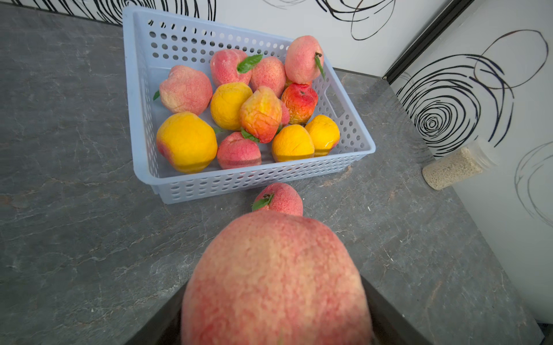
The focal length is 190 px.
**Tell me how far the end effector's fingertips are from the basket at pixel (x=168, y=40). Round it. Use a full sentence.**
Measured at the fingertips, my distance to the basket at pixel (x=168, y=40) is 14 inches.

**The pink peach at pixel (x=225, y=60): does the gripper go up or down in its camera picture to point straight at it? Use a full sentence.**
In the wrist camera frame, the gripper points at the pink peach at pixel (x=225, y=60) by going up.

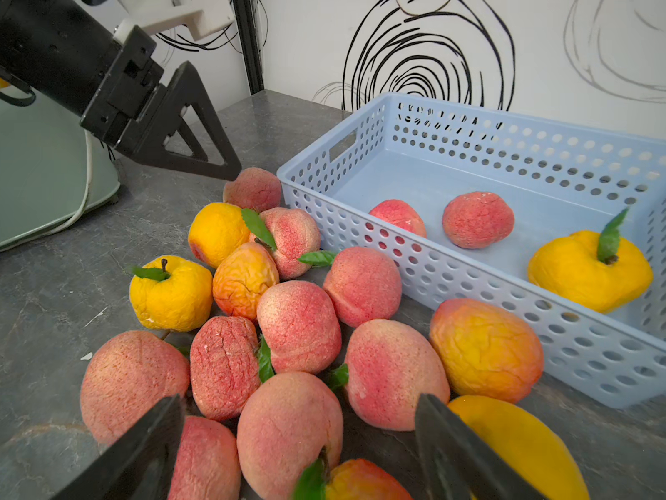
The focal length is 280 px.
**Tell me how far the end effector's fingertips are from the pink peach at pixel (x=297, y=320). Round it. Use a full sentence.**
Measured at the fingertips, my distance to the pink peach at pixel (x=297, y=320) is 4 inches.

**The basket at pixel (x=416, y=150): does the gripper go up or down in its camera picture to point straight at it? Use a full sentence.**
In the wrist camera frame, the gripper points at the basket at pixel (x=416, y=150) by going up.

